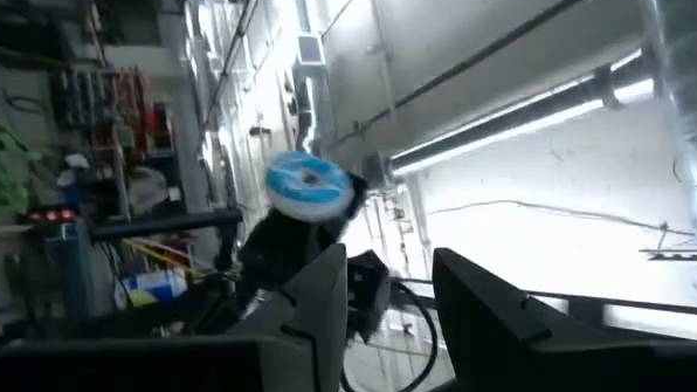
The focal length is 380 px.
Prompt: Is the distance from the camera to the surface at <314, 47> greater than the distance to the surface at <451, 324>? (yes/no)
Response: Yes

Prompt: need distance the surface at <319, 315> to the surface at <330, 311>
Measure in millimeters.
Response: 3

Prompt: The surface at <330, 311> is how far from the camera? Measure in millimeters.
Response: 69

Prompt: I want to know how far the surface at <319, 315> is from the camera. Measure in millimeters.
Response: 66

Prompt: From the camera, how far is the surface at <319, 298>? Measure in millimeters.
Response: 72

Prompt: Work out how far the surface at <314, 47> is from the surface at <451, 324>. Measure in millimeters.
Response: 3568

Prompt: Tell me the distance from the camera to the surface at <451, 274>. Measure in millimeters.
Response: 87

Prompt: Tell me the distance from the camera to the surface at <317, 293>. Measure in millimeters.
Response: 75

